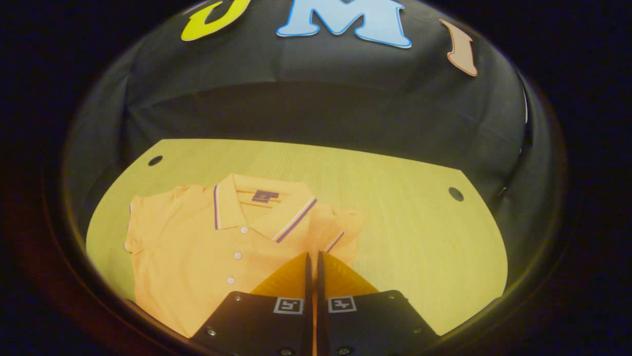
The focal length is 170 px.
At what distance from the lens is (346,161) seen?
379mm

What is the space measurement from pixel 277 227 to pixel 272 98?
13.43 inches

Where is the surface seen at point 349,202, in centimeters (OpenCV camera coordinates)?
(5.8, 4.7, 27.4)

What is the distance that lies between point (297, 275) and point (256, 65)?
467 millimetres

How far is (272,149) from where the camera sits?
39.1cm

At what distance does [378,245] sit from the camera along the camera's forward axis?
207mm

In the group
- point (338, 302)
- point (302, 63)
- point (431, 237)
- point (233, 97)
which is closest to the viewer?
point (338, 302)

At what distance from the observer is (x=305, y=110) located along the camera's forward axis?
0.381 m

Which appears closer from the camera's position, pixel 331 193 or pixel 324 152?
pixel 331 193

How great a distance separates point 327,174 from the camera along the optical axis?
333mm

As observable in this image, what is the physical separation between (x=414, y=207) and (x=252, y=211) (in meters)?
0.291

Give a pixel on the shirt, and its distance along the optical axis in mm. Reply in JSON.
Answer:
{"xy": [199, 250], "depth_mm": 161}

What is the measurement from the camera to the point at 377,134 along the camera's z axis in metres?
0.415

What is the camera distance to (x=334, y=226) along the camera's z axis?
0.223 metres

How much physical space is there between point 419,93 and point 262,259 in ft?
1.756

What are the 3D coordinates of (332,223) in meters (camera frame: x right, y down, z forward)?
(0.024, 0.074, 0.229)

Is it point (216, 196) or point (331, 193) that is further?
point (331, 193)

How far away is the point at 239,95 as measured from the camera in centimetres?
34.8

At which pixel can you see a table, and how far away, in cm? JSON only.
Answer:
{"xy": [420, 224], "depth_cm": 24.0}
